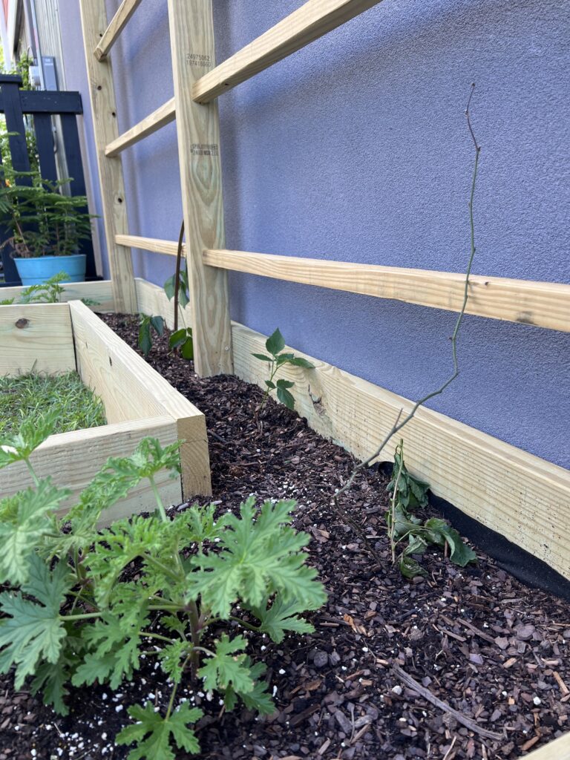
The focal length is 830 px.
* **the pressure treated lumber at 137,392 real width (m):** 0.15
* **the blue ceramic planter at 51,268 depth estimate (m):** 3.55
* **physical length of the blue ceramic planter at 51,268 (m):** 0.29
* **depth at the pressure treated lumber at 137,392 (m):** 1.71
